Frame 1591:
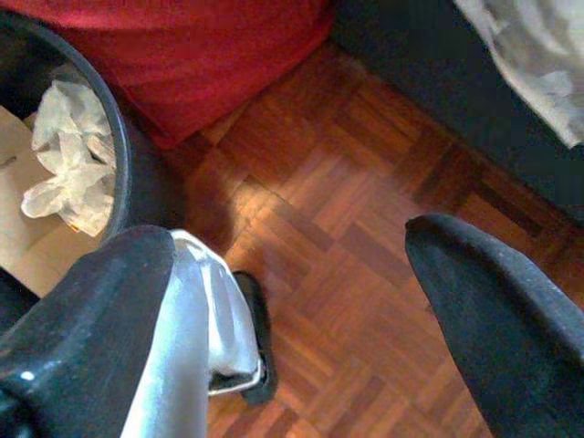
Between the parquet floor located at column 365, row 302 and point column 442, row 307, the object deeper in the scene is the parquet floor located at column 365, row 302.
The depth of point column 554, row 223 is 23.0 in.
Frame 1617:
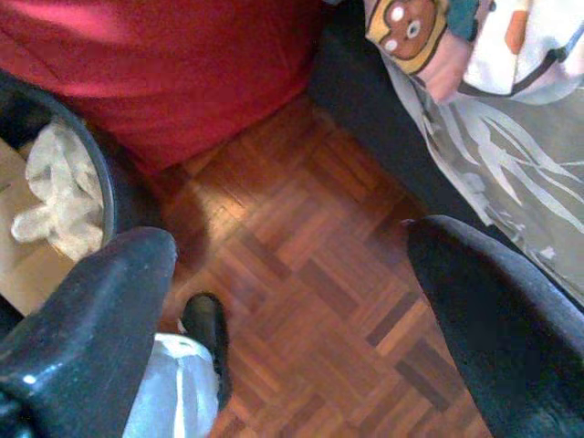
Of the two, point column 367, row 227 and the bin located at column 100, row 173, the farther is point column 367, row 227.
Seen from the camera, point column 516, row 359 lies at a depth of 2.5 in.
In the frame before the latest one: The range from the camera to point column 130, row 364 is 2.9 in.
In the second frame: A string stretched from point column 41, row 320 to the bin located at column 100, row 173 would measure 14.8 in.
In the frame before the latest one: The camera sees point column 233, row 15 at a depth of 15.9 in.
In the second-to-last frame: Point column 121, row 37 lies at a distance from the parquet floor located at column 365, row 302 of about 18.4 in.
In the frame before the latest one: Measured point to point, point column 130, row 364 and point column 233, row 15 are 16.3 in apart.
